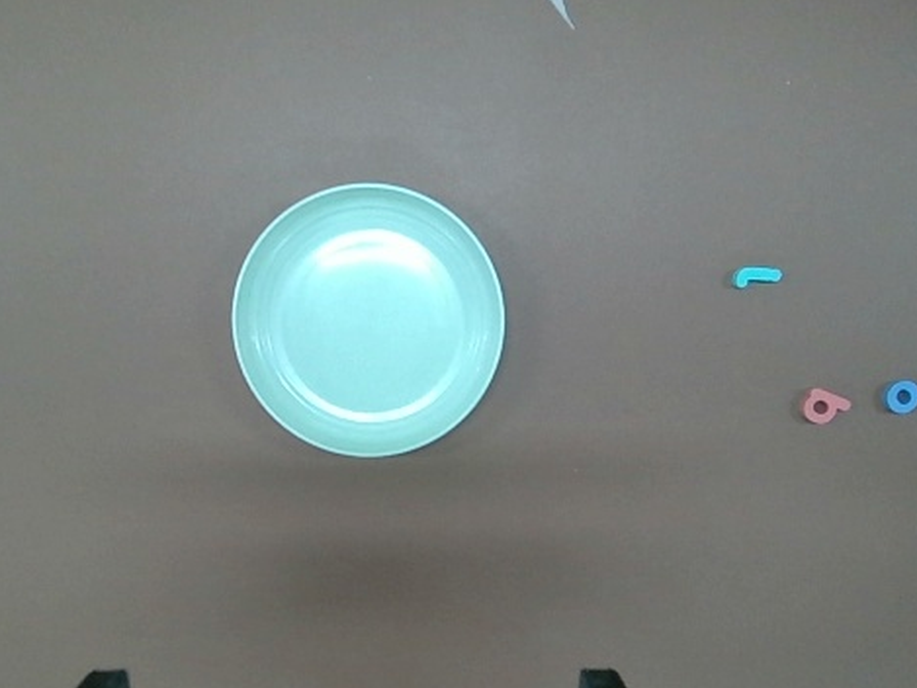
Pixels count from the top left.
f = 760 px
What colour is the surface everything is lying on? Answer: The surface is a greyish brown.
Does the green plate at (x=366, y=317) have a width larger than 300 mm? Answer: no
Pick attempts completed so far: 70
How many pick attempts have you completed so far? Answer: 70 pick attempts
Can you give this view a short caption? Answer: Plate and small letter-shaped pieces on a plain surface
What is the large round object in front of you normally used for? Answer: It is normally used for serving or holding food.
